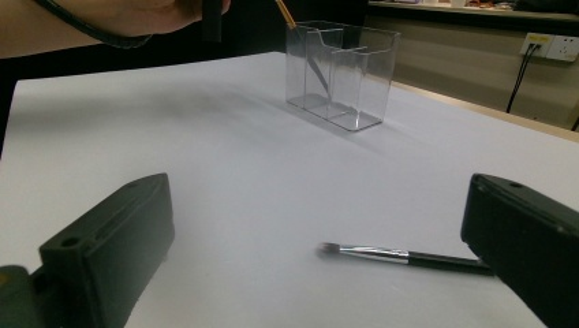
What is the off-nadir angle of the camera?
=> Approximately 59°.
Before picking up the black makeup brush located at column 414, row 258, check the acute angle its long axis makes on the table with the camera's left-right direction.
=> Approximately 10°.
